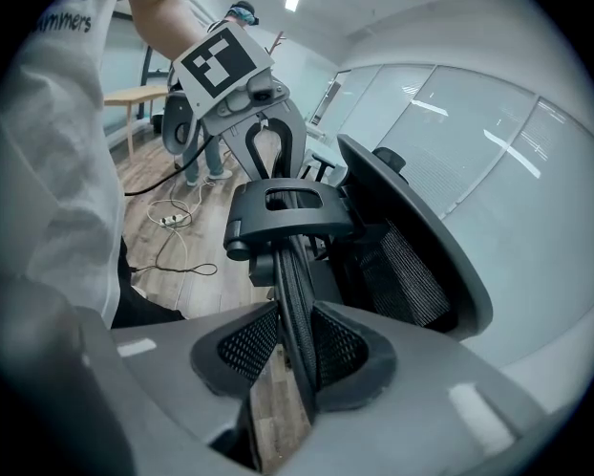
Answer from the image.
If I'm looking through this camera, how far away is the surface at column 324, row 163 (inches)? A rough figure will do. Looks like 45 inches.
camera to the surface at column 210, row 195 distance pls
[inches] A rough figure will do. It's 49 inches away.
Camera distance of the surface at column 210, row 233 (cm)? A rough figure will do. Depth: 105 centimeters.
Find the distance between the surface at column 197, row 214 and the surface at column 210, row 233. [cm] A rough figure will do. approx 23 centimeters
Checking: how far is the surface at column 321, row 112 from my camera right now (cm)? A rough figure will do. The depth is 288 centimeters.
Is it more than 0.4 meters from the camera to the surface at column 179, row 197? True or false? True
